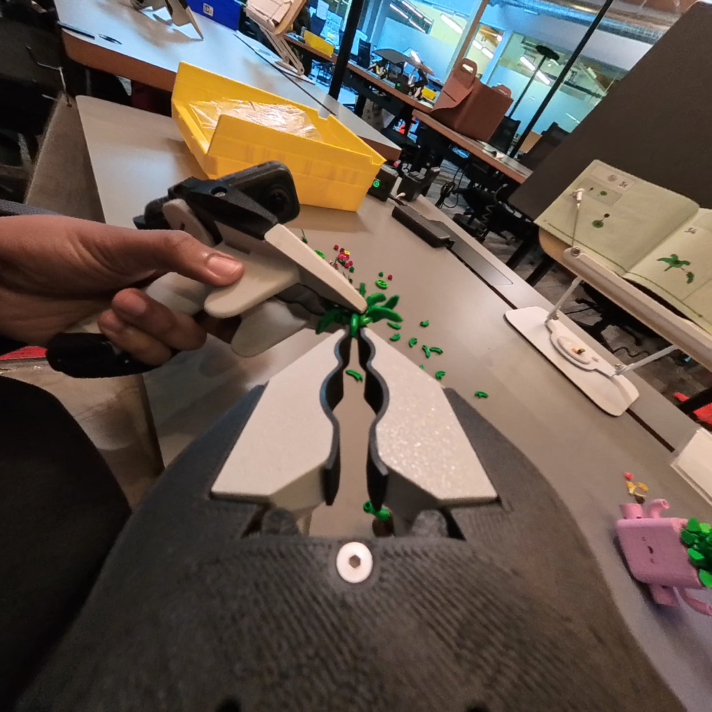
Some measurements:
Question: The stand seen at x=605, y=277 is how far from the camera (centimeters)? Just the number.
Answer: 38.9

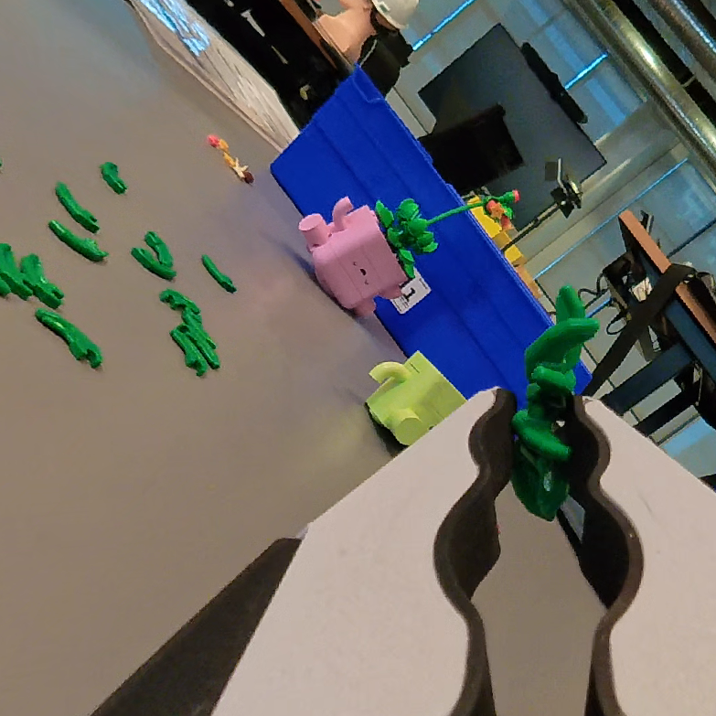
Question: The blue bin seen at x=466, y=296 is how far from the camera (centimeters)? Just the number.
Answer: 56.1

